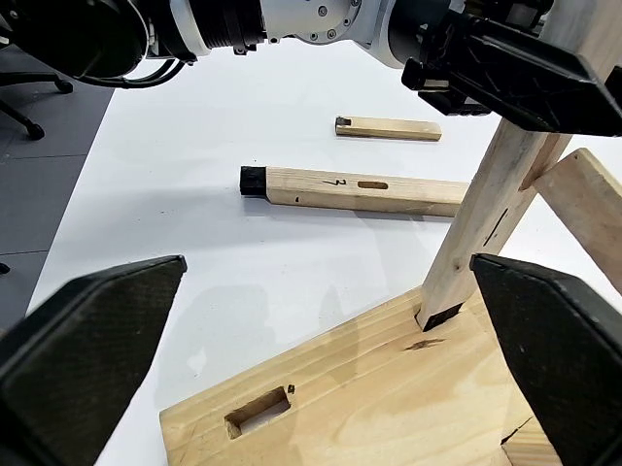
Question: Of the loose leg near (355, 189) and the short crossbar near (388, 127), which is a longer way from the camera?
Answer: the short crossbar

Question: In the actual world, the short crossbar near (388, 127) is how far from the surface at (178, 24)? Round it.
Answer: 26 cm

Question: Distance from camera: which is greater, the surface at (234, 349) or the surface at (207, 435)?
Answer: the surface at (234, 349)

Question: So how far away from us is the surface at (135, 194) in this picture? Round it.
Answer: 29 cm

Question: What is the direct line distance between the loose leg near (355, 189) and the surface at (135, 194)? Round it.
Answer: 22 cm

